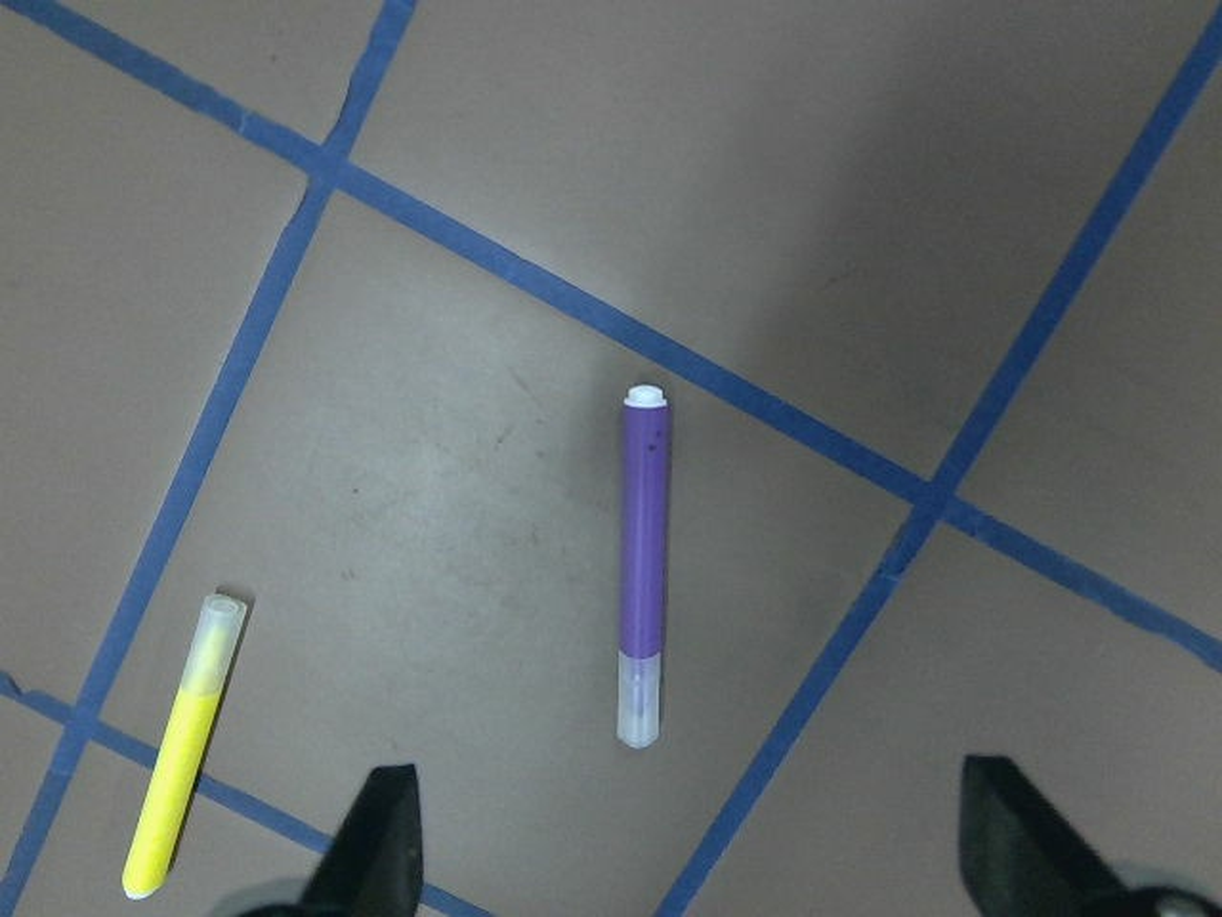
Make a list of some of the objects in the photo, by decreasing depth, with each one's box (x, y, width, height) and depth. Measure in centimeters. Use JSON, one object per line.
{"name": "yellow marker", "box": [122, 594, 124, 306], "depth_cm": 34.0}
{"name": "purple marker", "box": [617, 386, 53, 363], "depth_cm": 30.3}

